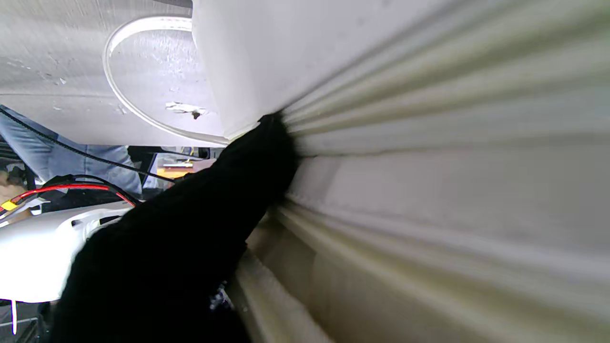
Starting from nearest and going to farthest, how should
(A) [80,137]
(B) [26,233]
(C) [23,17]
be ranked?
(C) [23,17] < (B) [26,233] < (A) [80,137]

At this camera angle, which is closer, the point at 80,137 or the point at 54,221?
the point at 54,221

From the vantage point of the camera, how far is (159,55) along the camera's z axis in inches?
9.67

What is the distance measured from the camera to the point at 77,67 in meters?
0.26

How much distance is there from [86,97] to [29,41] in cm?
13.3

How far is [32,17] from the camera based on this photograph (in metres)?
0.19

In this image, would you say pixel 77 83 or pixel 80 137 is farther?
pixel 80 137

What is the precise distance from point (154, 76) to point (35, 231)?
0.745 feet

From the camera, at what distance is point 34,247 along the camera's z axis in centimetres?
29.6

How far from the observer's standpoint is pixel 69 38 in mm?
218

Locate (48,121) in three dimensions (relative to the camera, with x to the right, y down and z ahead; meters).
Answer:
(-0.405, -0.099, 0.416)

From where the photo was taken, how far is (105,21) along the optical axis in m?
0.20

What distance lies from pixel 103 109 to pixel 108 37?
22.5 centimetres

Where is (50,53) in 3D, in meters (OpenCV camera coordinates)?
(-0.228, -0.119, 0.236)

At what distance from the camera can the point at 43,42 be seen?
221mm

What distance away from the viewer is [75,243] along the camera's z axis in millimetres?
312

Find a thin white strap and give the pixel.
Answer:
(124, 95)

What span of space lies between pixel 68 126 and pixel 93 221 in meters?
0.24
